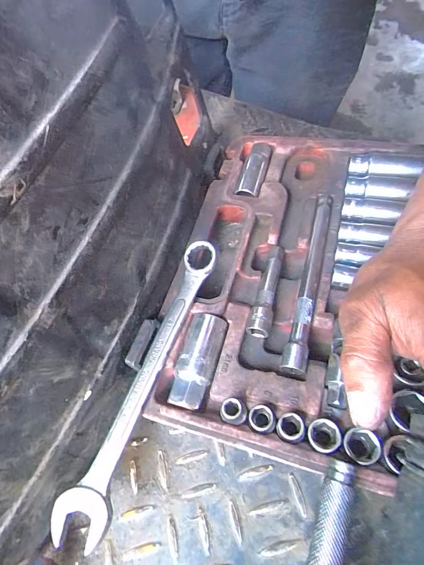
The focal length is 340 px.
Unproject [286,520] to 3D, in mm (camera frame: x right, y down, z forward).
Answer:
(44, 141, 201)

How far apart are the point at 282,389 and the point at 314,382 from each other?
0.021 m

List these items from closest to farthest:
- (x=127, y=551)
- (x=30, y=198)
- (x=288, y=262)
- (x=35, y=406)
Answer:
(x=30, y=198)
(x=35, y=406)
(x=127, y=551)
(x=288, y=262)

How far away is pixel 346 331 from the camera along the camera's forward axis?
0.180 metres

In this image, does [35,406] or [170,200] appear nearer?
[35,406]

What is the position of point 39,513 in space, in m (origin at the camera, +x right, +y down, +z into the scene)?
(-0.100, 0.134, 0.197)

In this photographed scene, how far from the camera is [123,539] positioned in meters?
0.211

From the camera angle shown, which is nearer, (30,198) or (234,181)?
(30,198)

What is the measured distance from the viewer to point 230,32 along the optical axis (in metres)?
0.439

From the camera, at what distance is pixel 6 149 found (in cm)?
13.7

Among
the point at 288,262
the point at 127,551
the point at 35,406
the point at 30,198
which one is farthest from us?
the point at 288,262

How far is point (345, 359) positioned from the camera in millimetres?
169

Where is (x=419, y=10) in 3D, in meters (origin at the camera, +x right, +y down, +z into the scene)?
(1.090, -1.431, 1.783)

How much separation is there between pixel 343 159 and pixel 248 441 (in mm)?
248

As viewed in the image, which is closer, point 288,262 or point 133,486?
point 133,486

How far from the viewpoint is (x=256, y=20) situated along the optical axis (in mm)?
417

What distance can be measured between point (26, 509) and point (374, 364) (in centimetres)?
19.9

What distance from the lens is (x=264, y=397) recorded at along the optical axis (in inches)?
8.42

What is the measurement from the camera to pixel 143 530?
212 mm

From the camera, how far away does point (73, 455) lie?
21.0cm

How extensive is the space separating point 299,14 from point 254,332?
1.302 ft

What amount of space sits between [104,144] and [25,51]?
2.12 inches

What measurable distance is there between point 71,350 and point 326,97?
494mm
